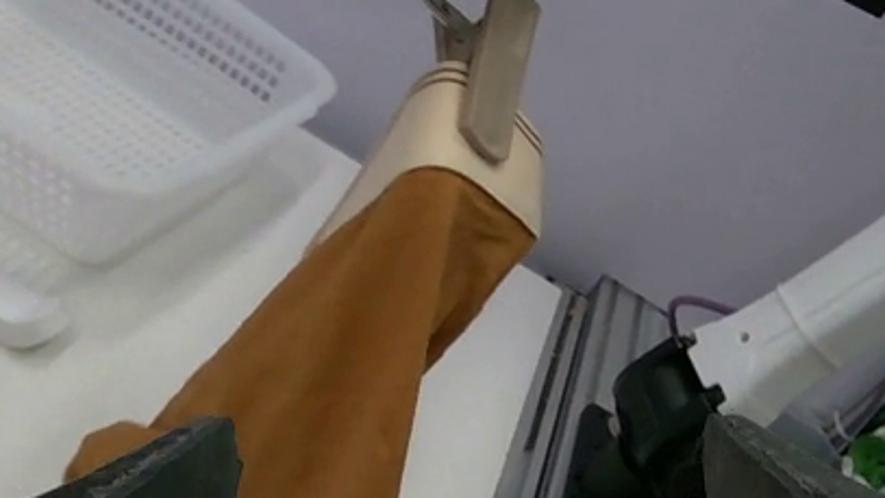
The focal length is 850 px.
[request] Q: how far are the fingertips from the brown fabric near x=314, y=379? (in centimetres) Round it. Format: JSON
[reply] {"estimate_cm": 9}
